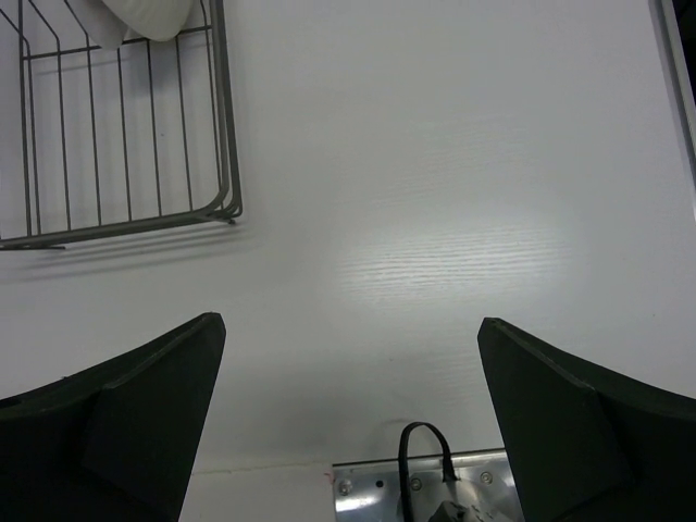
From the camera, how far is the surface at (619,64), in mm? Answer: 404
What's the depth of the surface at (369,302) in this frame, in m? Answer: 0.394
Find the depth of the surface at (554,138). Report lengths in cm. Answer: 40.0
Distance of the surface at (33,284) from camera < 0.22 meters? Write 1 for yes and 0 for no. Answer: 0
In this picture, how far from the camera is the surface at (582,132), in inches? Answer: 15.7
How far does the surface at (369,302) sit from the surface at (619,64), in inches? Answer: 13.0
